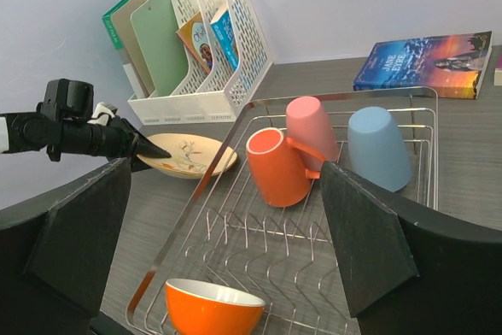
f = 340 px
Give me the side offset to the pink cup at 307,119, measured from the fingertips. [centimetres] 11.5 centimetres to the right
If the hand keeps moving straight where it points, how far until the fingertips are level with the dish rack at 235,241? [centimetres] 12.3 centimetres
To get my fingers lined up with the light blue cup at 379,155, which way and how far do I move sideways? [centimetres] 19.1 centimetres to the right
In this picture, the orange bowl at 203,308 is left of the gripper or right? Left
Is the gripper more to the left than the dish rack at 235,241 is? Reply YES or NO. YES
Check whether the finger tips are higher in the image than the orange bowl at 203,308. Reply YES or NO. YES
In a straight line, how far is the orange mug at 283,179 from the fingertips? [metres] 0.343 metres
